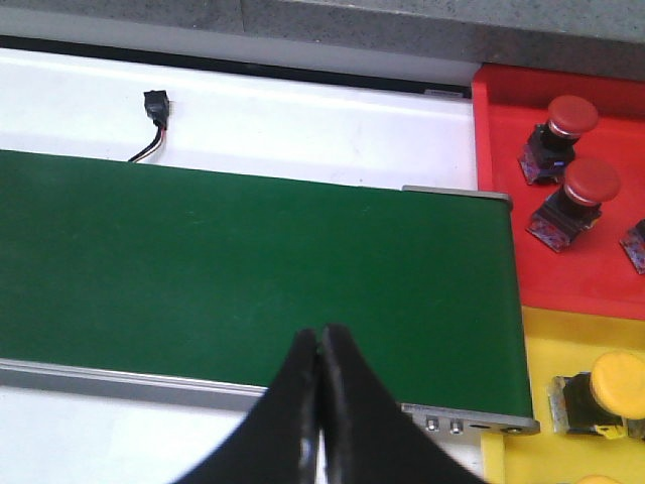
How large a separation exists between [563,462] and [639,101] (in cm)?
33.4

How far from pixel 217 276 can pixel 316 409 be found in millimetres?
241

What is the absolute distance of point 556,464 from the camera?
32.6cm

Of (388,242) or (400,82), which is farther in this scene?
(400,82)

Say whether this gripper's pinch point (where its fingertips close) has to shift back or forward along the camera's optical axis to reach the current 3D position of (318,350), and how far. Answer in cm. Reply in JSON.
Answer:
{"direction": "back", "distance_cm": 1.7}

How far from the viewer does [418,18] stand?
0.419 metres

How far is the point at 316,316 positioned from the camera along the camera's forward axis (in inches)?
12.02

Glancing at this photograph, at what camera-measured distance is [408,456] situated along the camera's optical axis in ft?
0.216

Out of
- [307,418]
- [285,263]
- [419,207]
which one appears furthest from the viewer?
[419,207]

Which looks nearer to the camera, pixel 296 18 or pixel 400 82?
pixel 296 18

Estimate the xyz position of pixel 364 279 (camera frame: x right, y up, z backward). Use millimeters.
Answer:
(29, -32, -318)

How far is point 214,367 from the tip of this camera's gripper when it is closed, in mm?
188

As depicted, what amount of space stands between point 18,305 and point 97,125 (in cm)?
22.2

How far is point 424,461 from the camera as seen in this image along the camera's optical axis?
6.5 cm

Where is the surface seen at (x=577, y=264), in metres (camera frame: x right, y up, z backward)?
(0.209, -0.028, -0.403)

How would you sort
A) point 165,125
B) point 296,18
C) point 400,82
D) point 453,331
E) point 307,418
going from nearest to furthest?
point 307,418, point 453,331, point 296,18, point 165,125, point 400,82

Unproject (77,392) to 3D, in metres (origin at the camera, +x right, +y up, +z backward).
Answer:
(-0.165, -0.111, -0.341)

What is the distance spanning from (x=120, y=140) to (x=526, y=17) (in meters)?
0.371

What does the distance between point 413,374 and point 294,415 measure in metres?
0.227

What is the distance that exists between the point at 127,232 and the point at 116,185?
1.61 inches

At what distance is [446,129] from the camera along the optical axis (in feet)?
1.576

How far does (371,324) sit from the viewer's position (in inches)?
11.95

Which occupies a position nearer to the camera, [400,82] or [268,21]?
[268,21]

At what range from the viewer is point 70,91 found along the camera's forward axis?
49.2 cm

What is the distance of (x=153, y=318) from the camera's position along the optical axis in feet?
0.990

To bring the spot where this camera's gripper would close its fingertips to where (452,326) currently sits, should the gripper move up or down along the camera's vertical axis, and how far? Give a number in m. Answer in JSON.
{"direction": "down", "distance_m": 0.027}

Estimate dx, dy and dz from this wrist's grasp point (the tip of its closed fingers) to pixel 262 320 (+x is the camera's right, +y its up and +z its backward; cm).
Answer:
(-3.7, -2.3, -18.7)
